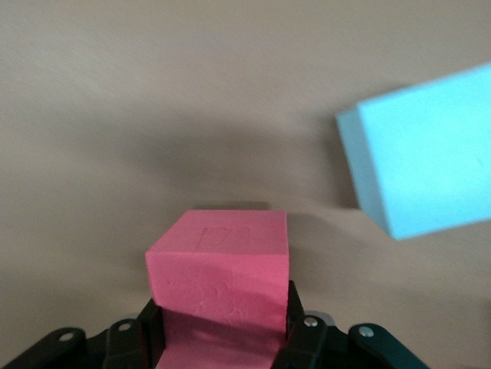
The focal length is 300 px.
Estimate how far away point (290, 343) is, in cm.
9.7
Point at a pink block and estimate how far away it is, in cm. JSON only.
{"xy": [217, 268], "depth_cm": 11.7}
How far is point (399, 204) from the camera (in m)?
0.128
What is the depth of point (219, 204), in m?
0.201
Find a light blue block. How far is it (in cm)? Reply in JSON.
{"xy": [416, 141], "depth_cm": 12.4}
